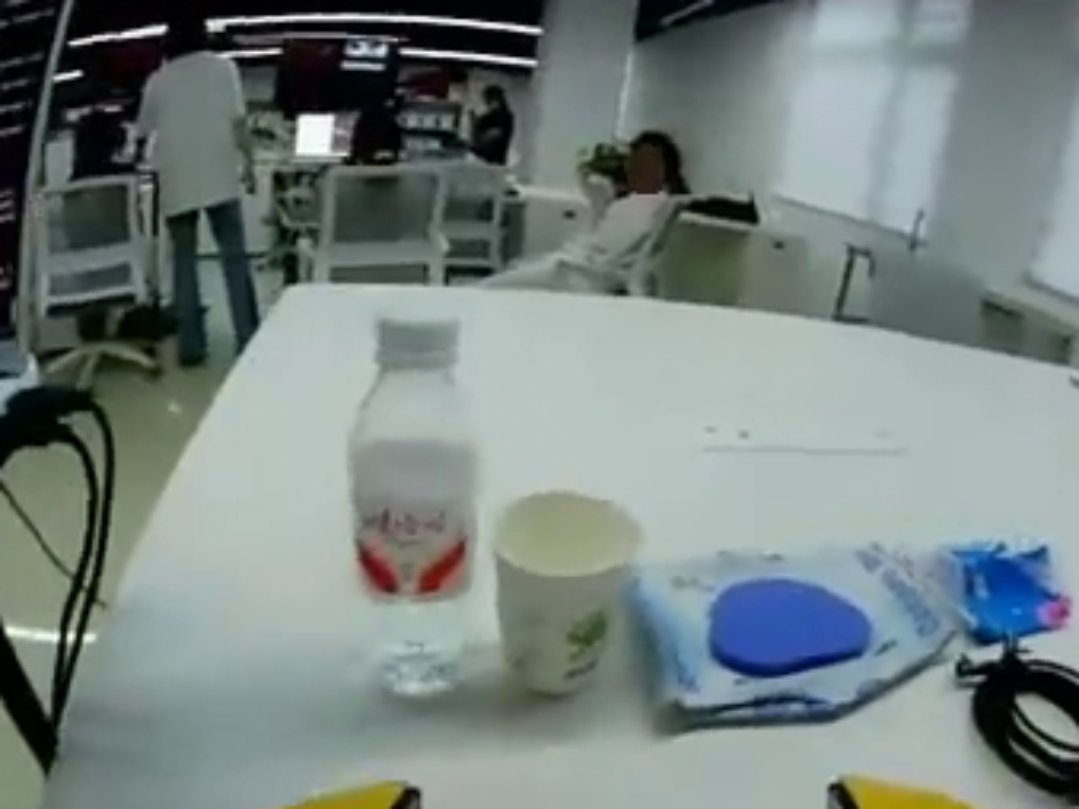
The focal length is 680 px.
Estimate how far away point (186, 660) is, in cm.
28.9
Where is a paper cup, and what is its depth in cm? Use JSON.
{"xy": [564, 590], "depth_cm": 28.1}
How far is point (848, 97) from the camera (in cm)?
360.0
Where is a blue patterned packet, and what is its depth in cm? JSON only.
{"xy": [1007, 590], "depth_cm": 46.8}
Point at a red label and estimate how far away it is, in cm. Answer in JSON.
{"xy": [415, 504], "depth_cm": 25.4}
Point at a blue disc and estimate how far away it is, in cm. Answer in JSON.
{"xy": [794, 625], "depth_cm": 38.4}
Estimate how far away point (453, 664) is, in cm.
31.2
